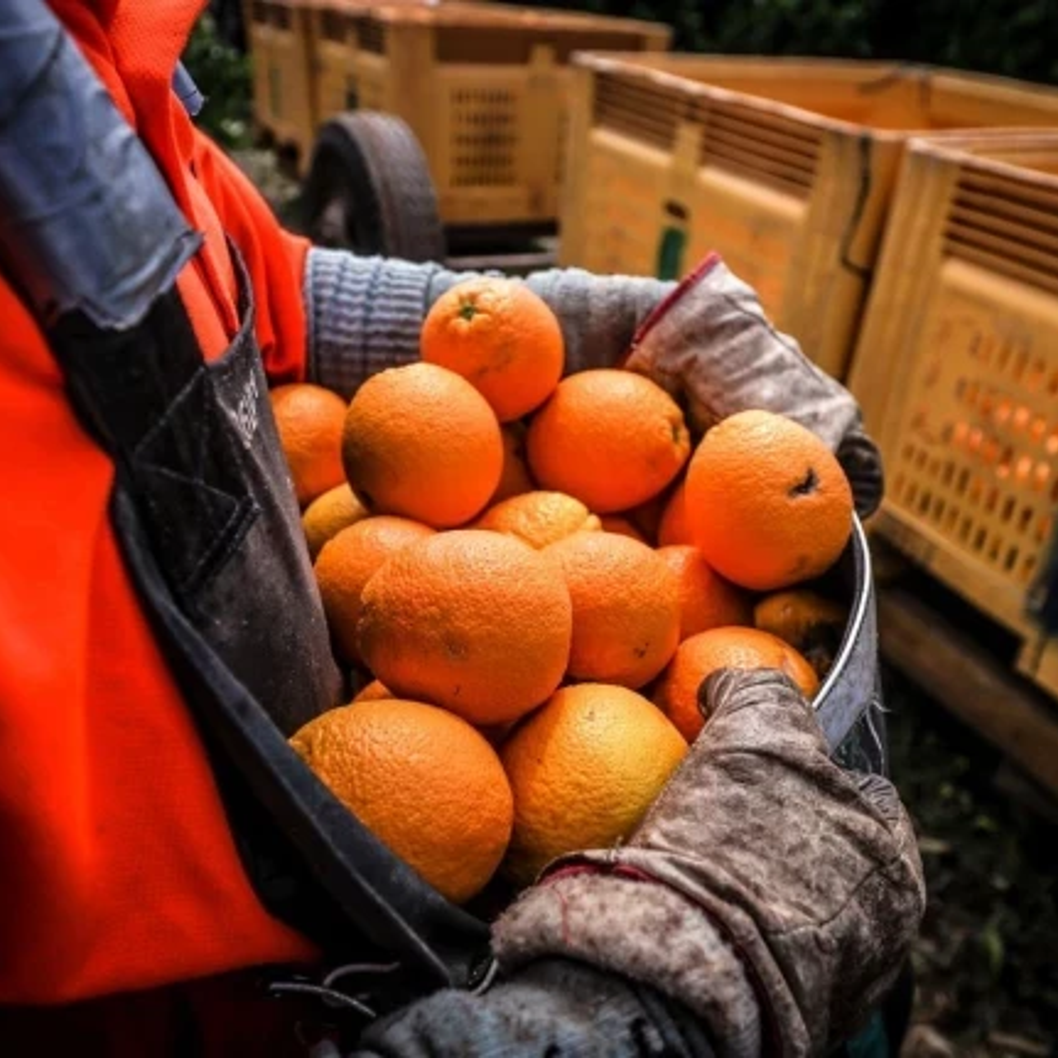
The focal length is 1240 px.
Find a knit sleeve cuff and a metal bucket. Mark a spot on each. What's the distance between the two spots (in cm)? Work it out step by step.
Knit sleeve cuff: at (364, 315), depth ≈ 68.7 cm
Metal bucket: at (855, 666), depth ≈ 49.5 cm
Difference in the image plane ≈ 28.2 cm
Depth difference = 68.7 − 49.5 = 19.2 cm
Distance = √(difference in the image plane² + depth difference²) = √(28.2² + 19.2²) = 34.1 cm
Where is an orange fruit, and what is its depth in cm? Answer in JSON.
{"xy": [416, 786], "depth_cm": 42.9}
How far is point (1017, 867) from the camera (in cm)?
92.5
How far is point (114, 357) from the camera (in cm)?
35.3
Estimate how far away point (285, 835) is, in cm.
38.2
